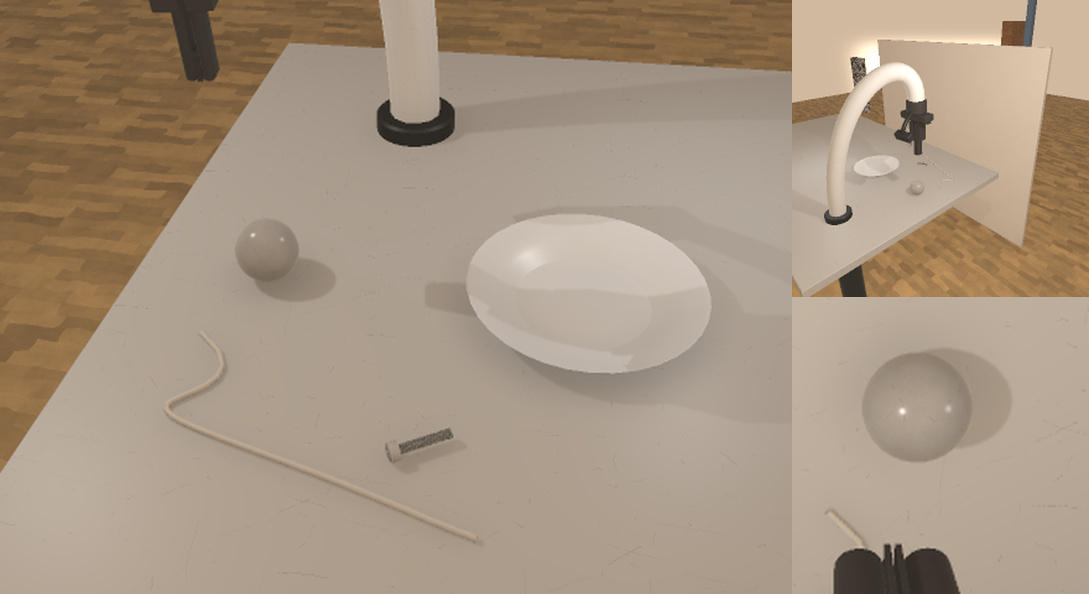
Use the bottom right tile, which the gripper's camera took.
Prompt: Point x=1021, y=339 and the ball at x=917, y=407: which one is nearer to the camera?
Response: Closer: the ball at x=917, y=407

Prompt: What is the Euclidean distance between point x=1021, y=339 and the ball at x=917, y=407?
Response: Around 8.7 cm, point to point.

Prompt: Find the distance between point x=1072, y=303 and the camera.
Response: Somewhere near 28.1 cm.

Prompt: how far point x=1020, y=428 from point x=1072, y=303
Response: approx 7.5 cm

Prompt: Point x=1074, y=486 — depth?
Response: That's 33.2 cm.

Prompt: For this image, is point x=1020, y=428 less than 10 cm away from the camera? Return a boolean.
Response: False

